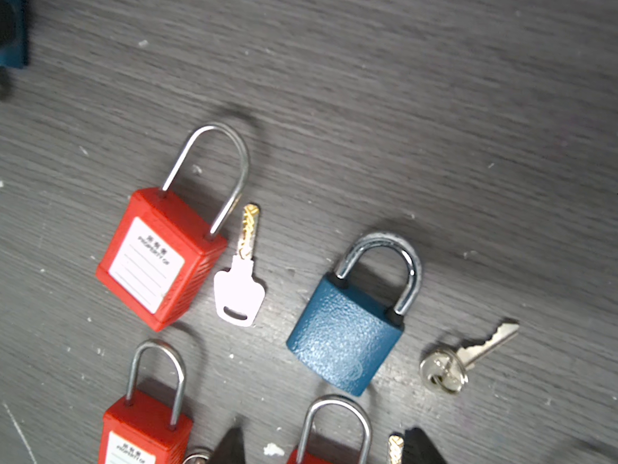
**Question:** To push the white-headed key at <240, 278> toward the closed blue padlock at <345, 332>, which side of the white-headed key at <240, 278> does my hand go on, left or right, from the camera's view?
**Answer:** left

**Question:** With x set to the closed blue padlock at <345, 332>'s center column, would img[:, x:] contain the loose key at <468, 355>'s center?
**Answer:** yes

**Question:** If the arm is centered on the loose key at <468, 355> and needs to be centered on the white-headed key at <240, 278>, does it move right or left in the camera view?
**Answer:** left

